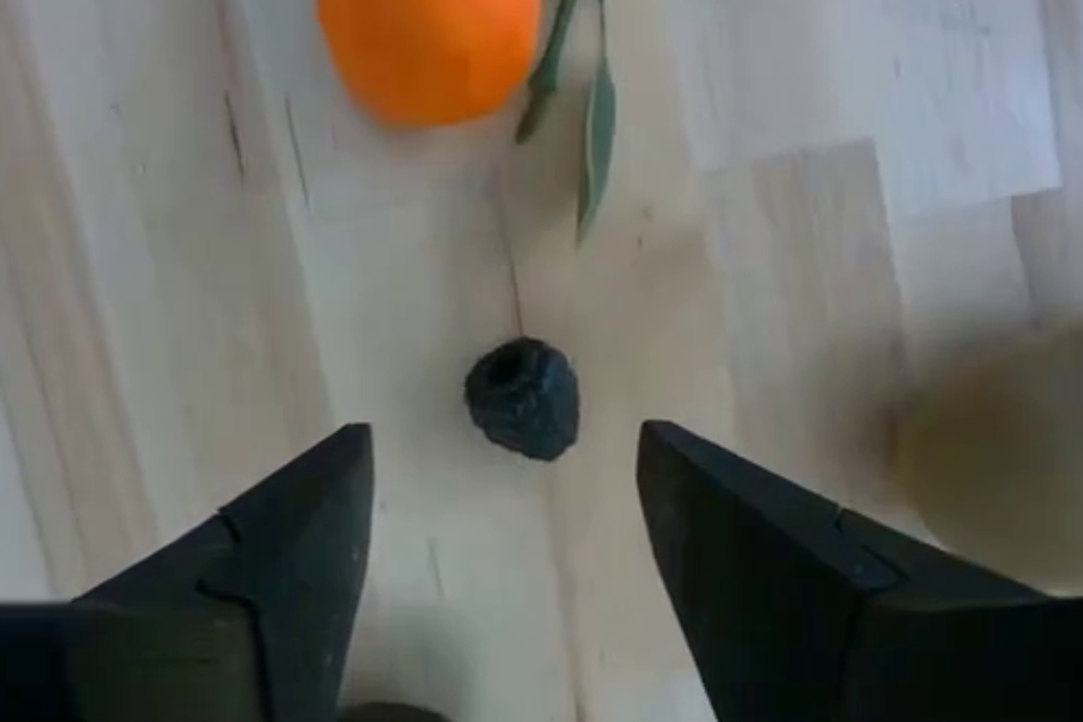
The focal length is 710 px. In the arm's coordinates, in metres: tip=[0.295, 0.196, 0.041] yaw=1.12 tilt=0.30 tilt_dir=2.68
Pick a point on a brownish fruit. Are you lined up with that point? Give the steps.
Brownish fruit: at (1047, 453)
Going straight down, the gripper lands at: (508, 423)
Offset right in the picture ≈ 0.099 m
Offset up in the picture ≈ -0.004 m
Picture right, in the arm's axes = (cos(yaw), sin(yaw)) = (cos(1.12), sin(1.12)) = (0.436, 0.900)
Picture up, in the arm's axes = (-sin(yaw), cos(yaw)) = (-0.900, 0.436)
Move = offset right × picture right + offset up × picture up = 0.099 × (0.436, 0.900) + (-0.004) × (-0.900, 0.436) = (0.047, 0.087) m
Target = tip + move = (0.295, 0.196) + (0.047, 0.087) = (0.342, 0.283) m
Distance to move = √(0.047² + 0.087²) = 0.099 m
Lined up (within 0.02 m)? 0.099 ≥ 0.02, so no
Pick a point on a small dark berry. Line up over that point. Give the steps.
Small dark berry: at (523, 396)
Going straight down, the gripper lands at: (508, 423)
Offset right in the picture ≈ 0.002 m
Offset up in the picture ≈ 0.004 m
Picture right, in the arm's axes = (cos(yaw), sin(yaw)) = (cos(1.12), sin(1.12)) = (0.436, 0.900)
Picture up, in the arm's axes = (-sin(yaw), cos(yaw)) = (-0.900, 0.436)
Move = offset right × picture right + offset up × picture up = 0.002 × (0.436, 0.900) + 0.004 × (-0.900, 0.436) = (-0.003, 0.004) m
Target = tip + move = (0.295, 0.196) + (-0.003, 0.004) = (0.292, 0.200) m
Distance to move = √((-0.003)² + 0.004²) = 0.005 m
Already lined up (within 0.02 m)? 0.005 < 0.02, so yes
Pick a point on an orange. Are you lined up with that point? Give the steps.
Orange: at (427, 29)
Going straight down, the gripper lands at: (508, 423)
Offset right in the picture ≈ -0.016 m
Offset up in the picture ≈ 0.069 m
Picture right, in the arm's axes = (cos(yaw), sin(yaw)) = (cos(1.12), sin(1.12)) = (0.436, 0.900)
Picture up, in the arm's axes = (-sin(yaw), cos(yaw)) = (-0.900, 0.436)
Move = offset right × picture right + offset up × picture up = -0.016 × (0.436, 0.900) + 0.069 × (-0.900, 0.436) = (-0.069, 0.016) m
Target = tip + move = (0.295, 0.196) + (-0.069, 0.016) = (0.226, 0.212) m
Distance to move = √((-0.069)² + 0.016²) = 0.071 m
Lined up (within 0.02 m)? 0.071 ≥ 0.02, so no
